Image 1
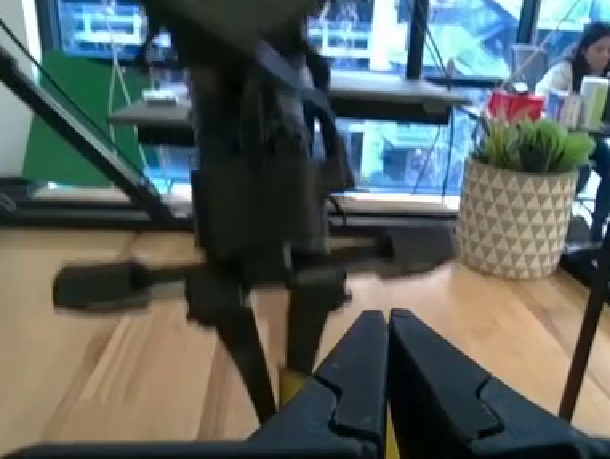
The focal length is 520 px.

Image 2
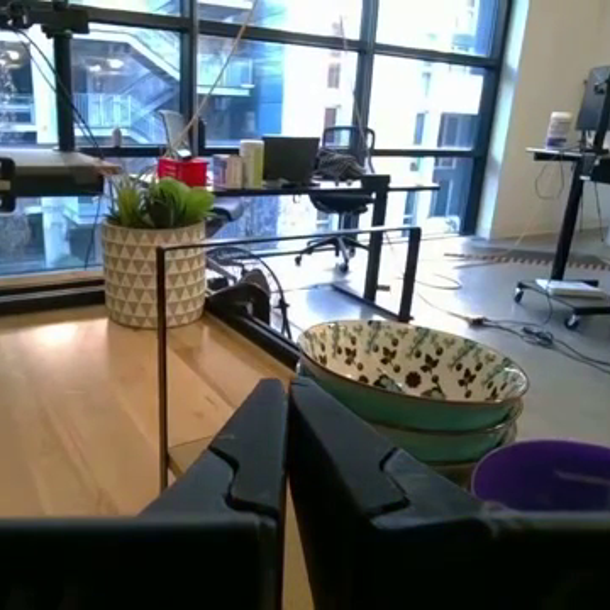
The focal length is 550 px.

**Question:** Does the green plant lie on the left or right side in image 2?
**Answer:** left

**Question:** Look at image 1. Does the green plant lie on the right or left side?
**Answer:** right

